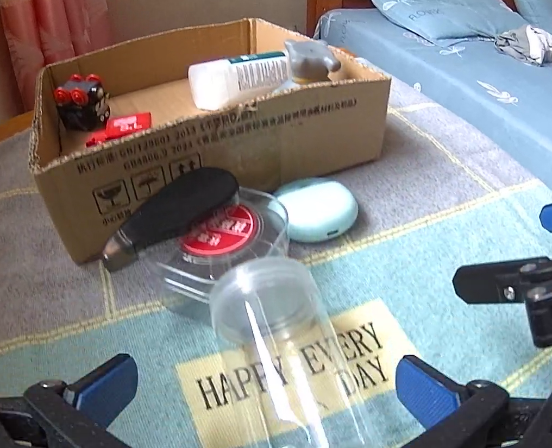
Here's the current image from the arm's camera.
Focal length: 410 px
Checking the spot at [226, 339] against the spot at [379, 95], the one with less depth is the spot at [226, 339].
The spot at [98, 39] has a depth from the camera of 92.3 centimetres.
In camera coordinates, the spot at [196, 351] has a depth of 20.4 centimetres.
